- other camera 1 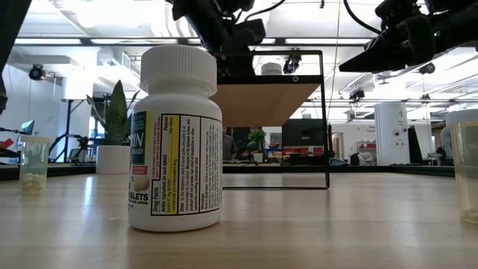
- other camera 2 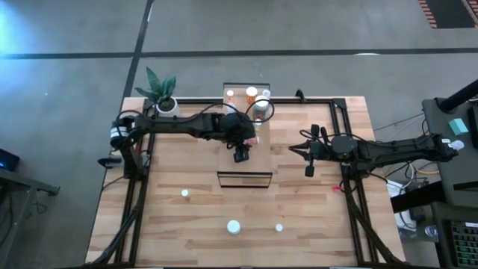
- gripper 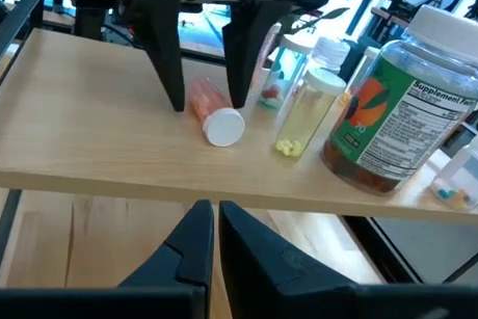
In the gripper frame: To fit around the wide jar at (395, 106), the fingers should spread 2 inches.
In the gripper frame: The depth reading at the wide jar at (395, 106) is 8 inches.
